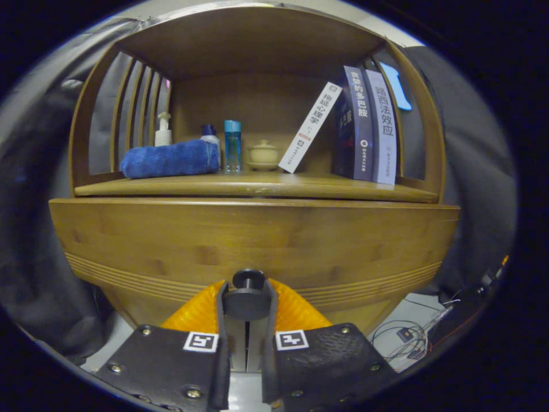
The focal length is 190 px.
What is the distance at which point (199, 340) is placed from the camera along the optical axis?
0.181 ft

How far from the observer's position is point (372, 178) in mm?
278

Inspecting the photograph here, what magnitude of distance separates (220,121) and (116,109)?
0.293m

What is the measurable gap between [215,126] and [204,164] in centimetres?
25.9

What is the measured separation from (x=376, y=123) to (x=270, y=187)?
0.237 metres

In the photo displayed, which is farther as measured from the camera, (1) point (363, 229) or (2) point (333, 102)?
(2) point (333, 102)

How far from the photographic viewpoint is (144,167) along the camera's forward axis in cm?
23.2

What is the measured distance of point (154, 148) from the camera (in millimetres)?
243

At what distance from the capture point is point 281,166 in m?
0.352

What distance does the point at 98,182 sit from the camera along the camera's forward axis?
0.201 meters

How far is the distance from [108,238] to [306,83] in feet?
2.032

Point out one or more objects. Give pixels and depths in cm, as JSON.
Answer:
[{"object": "round black drawer knob", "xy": [247, 297], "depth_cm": 10.8}]

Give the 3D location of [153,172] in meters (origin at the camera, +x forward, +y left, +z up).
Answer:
(0.242, 0.184, 0.062)

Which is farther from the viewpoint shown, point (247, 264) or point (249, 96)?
point (249, 96)

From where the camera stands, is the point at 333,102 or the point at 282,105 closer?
the point at 333,102

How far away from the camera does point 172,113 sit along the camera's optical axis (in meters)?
0.437

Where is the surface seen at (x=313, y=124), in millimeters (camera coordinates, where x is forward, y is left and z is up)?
(318, -77, 175)

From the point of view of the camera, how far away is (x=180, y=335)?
56mm
